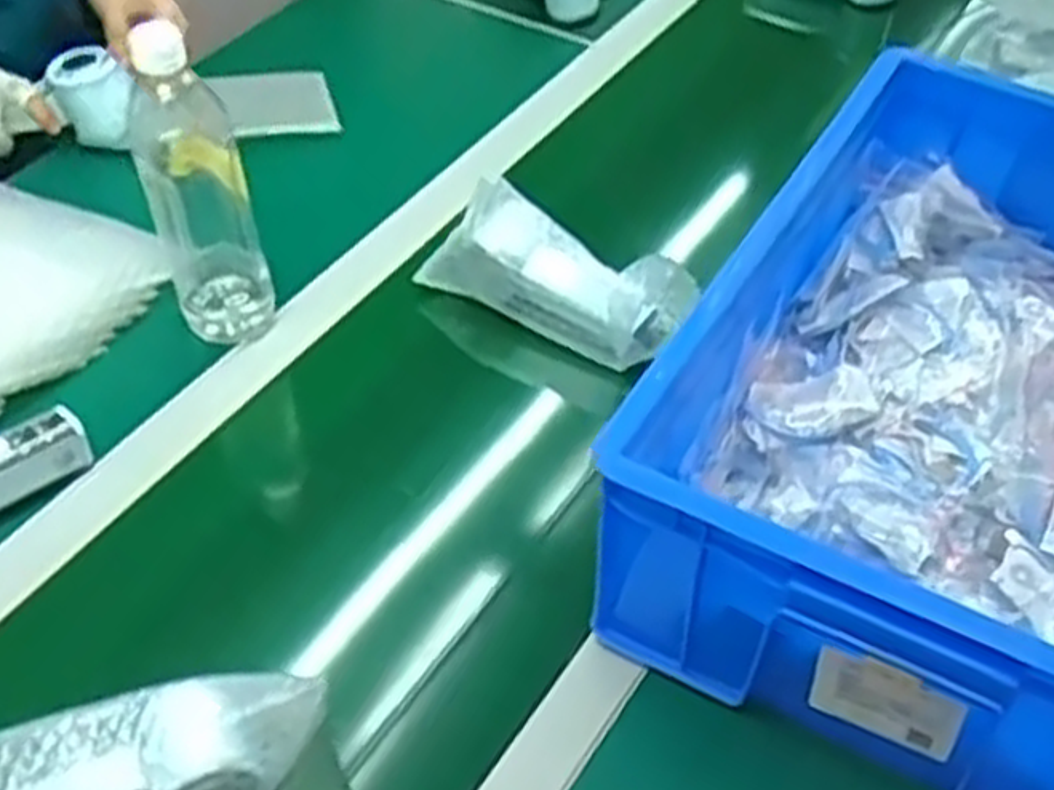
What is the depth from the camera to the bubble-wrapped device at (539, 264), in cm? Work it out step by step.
Opposite edges: (452, 229), (672, 336)
Actual span across the line of sight ≈ 18.4 cm
Apparent span = √((672 - 452)² + (336 - 229)²) = 245 px
Focal length ≈ 1160 px
Distance = focal length · actual span / apparent span = 1160 · 18.4 / 245 = 87.1 cm
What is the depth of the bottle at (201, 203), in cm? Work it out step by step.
Opposite edges: (142, 21), (243, 344)
Actual span across the line of sight ≈ 23.2 cm
Apparent span = √((243 - 142)² + (344 - 21)²) = 338 px
Distance = focal length · actual span / apparent span = 1160 · 23.2 / 338 = 79.6 cm
